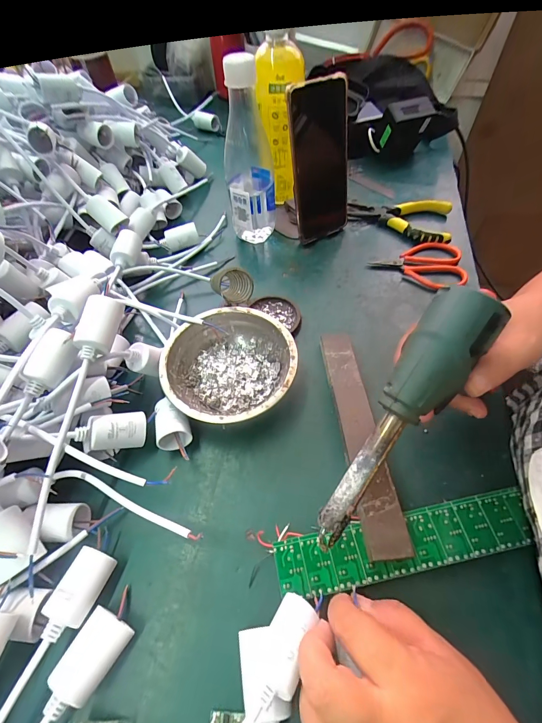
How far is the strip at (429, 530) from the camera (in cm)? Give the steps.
Opposite edges: (277, 576), (525, 513)
Physical span ≈ 19.1 cm
Apparent span = √((525 − 277)² + (576 − 513)²) = 256 px
Focal length ≈ 330 px
Distance = focal length × physical span / apparent span = 330 × 19.1 / 256 = 24.6 cm
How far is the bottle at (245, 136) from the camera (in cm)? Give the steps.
Opposite edges: (237, 52), (256, 244)
Physical span ≈ 23.5 cm
Apparent span = √((256 − 237)² + (244 − 52)²) = 193 px
Distance = focal length × physical span / apparent span = 330 × 23.5 / 193 = 40.2 cm
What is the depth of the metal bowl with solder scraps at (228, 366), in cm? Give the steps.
Opposite edges: (158, 365), (298, 365)
Physical span ≈ 13.9 cm
Apparent span = 298 − 158 = 140 px
Distance = focal length × physical span / apparent span = 330 × 13.9 / 140 = 32.8 cm
